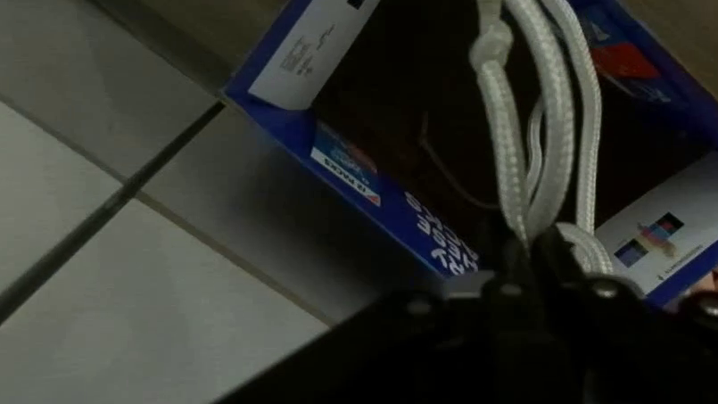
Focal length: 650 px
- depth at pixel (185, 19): 50.2 centimeters
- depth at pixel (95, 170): 28.8 centimeters
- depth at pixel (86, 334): 21.0 centimeters
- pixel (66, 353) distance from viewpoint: 19.9 centimeters
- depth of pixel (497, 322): 11.5 centimeters
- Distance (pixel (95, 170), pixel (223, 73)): 24.5 centimeters
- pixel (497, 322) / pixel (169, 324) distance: 15.7 centimeters
